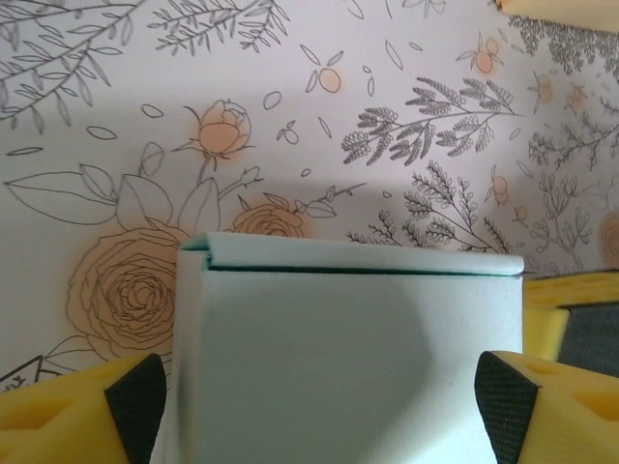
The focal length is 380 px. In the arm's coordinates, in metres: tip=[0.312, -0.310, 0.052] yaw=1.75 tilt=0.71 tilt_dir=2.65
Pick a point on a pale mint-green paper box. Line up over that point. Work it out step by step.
Pale mint-green paper box: pixel (348, 348)
Where the gripper would land: (320, 370)
Error right in the image ≈ 0.003 m
Error up in the image ≈ 0.007 m
Image right, in the arm's axes = (cos(yaw), sin(yaw)) = (cos(1.75), sin(1.75)) = (-0.178, 0.984)
Image up, in the arm's axes = (-sin(yaw), cos(yaw)) = (-0.984, -0.178)
Move = error right × image right + error up × image up = 0.003 × (-0.178, 0.984) + 0.007 × (-0.984, -0.178) = (-0.007, 0.002) m
New position = tip + move = (0.312, -0.310) + (-0.007, 0.002) = (0.305, -0.308) m
Length of the move = √((-0.007)² + 0.002²) = 0.007 m
Lined up before the move (within 0.02 m)? 0.007 < 0.02, so yes
